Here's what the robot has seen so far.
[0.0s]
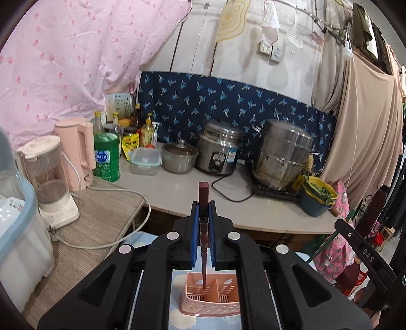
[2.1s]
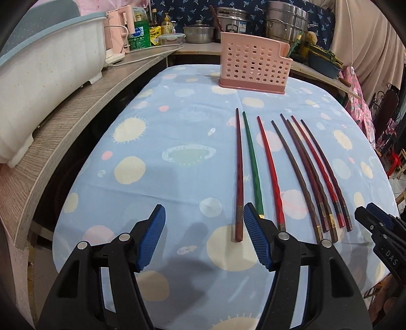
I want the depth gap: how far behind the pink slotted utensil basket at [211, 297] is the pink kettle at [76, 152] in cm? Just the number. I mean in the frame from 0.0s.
14.0
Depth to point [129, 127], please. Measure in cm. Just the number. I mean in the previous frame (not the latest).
79.1
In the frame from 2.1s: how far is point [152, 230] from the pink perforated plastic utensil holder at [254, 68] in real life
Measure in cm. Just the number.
38.2
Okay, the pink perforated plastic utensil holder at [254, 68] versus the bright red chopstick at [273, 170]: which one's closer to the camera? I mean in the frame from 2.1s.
bright red chopstick
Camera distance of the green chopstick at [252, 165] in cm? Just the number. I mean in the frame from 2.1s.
20.2
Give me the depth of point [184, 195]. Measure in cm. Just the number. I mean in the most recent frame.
17.5
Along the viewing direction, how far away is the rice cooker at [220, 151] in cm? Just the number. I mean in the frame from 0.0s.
75.0
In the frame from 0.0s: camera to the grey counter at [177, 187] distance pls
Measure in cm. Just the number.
66.0
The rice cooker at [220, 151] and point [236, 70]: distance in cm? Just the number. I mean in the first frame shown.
62.0
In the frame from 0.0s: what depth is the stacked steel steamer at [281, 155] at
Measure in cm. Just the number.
64.4
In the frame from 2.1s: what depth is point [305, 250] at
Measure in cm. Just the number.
6.3
